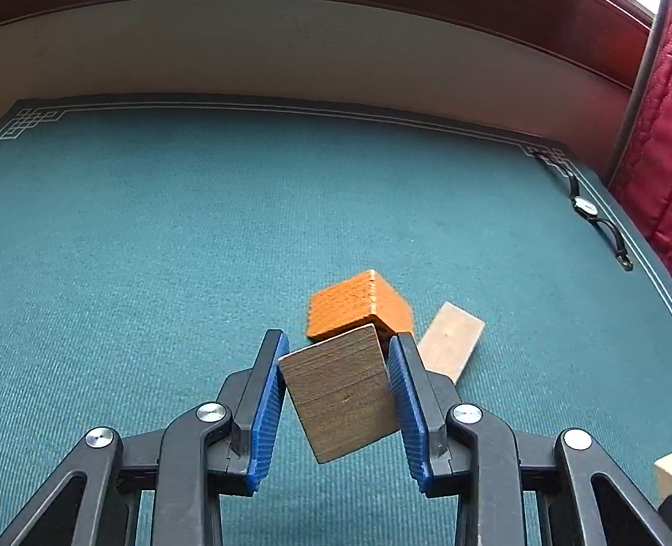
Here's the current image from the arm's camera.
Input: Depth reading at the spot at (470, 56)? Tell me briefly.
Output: In this image, the depth of the spot at (470, 56) is roughly 14.4 inches.
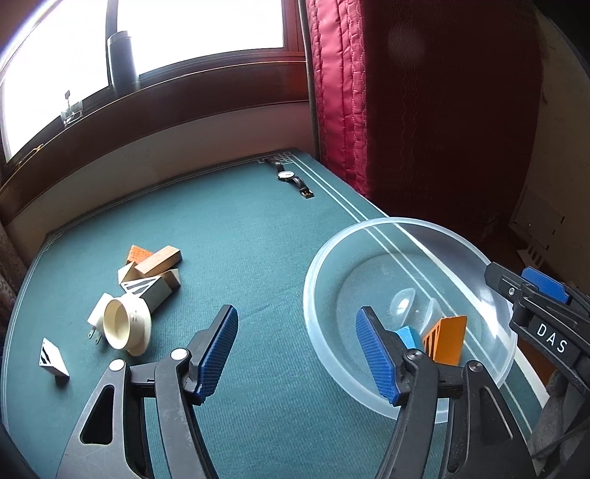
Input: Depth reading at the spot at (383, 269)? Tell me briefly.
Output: In this image, the depth of the spot at (383, 269) is roughly 9.4 inches.
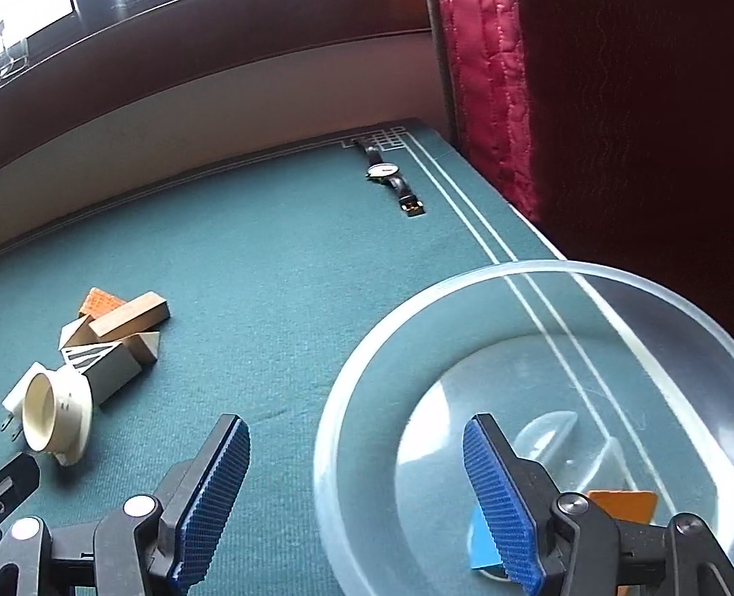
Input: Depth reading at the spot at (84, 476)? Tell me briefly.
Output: In this image, the depth of the spot at (84, 476) is roughly 7.6 inches.
